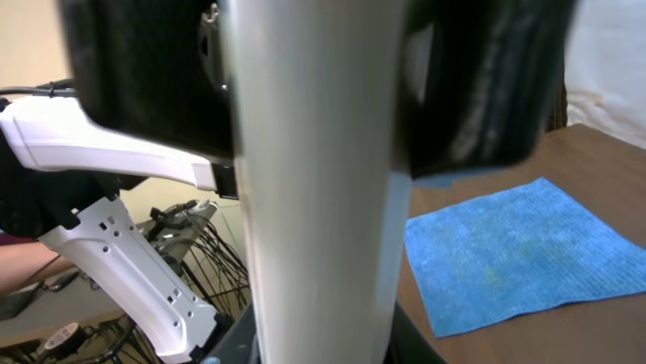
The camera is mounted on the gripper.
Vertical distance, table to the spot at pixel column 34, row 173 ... 42 centimetres.
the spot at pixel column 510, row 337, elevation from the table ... 0 centimetres.
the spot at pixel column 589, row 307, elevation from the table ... 0 centimetres.
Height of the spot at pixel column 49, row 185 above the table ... 40 centimetres.
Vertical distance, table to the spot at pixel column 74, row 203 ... 38 centimetres.
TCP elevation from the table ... 36 centimetres.
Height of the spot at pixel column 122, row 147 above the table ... 41 centimetres.
